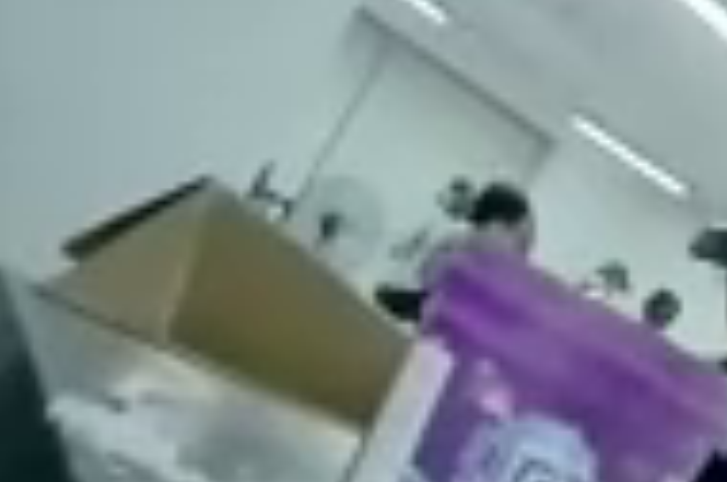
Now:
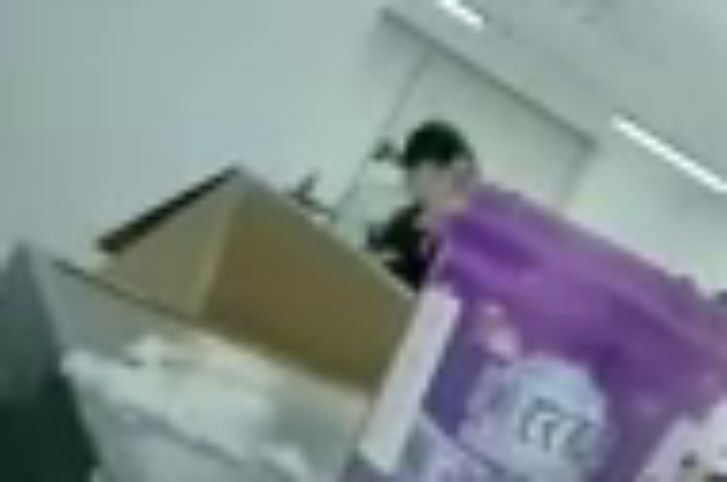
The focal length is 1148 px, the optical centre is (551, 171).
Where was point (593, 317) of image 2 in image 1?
[584, 378]
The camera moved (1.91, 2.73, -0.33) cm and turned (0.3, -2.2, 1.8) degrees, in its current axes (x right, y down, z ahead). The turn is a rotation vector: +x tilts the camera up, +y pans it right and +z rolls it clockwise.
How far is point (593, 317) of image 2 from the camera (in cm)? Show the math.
In image 1: (584, 378)
Lens distortion: small
With the camera's turn undone = (584, 378) rotated by (-0.3, 2.2, -1.8) degrees = (635, 383)
Disparity in y = 383 − 317 = 66 px
Pixels from centre = 383 − 171 = 212 px
Depth = (focal length × move down − pixels from centre × move ahead) ÷ disparity = (1148 × 2.73 − 212 × (-0.33)) ÷ 66 = (3134.04 − (-69.96)) ÷ 66 = 3204 ÷ 66 = 48.5 cm
